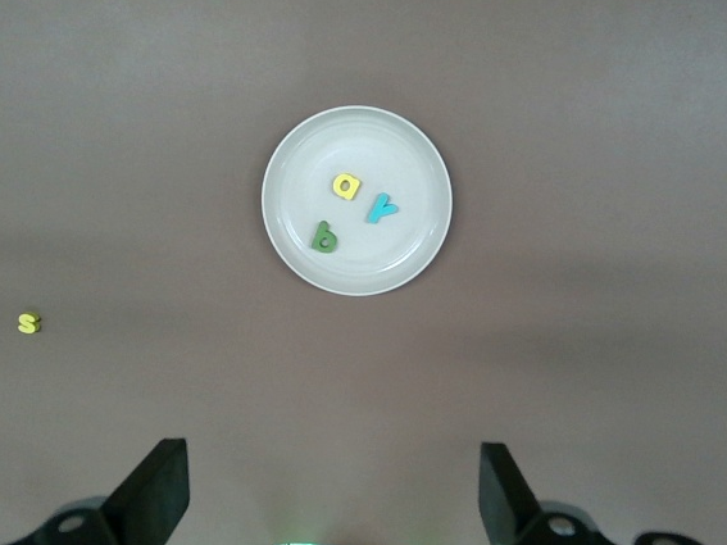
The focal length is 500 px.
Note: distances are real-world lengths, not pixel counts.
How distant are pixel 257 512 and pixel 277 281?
32.8cm

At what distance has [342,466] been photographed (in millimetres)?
638

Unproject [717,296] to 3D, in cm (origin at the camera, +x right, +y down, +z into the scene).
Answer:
(40.3, 2.8, 55.3)

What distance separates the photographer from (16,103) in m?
0.529

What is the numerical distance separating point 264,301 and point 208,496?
0.292m

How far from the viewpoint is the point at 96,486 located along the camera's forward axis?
0.664 meters

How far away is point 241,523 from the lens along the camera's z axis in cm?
67.1

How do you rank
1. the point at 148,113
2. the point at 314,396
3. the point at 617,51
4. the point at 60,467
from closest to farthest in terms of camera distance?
the point at 617,51, the point at 148,113, the point at 314,396, the point at 60,467

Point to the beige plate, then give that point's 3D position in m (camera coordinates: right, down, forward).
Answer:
[408, 169], at (0.048, -0.108, 0.525)

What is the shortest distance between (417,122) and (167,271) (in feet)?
1.075

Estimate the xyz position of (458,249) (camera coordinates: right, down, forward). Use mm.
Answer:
(106, -26, 552)

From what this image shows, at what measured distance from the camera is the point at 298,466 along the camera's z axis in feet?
2.105

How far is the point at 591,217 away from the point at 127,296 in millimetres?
536

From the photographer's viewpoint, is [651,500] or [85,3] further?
[651,500]

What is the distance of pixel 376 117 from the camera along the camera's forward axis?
50.4 centimetres

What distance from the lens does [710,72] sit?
1.607 feet

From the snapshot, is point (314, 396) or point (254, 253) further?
point (314, 396)

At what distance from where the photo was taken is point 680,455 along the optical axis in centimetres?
61.1
